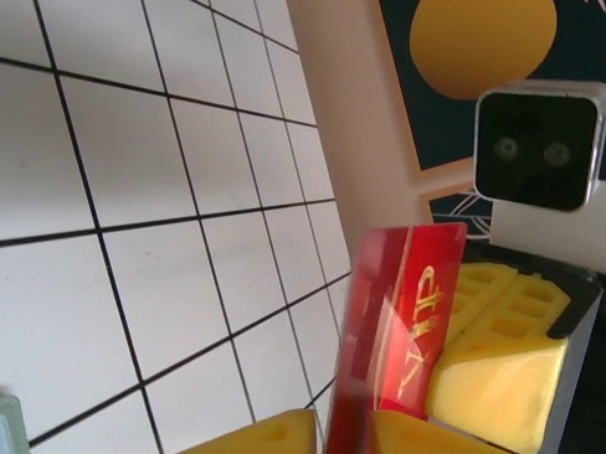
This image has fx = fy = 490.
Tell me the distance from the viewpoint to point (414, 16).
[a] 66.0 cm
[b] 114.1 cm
[a]
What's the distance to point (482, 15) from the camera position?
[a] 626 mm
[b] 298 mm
[a]
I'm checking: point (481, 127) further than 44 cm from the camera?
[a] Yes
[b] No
[b]
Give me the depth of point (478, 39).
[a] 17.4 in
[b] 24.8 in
[b]
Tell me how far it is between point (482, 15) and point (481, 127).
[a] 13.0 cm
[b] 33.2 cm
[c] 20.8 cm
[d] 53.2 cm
[d]
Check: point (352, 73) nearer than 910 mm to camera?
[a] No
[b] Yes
[b]
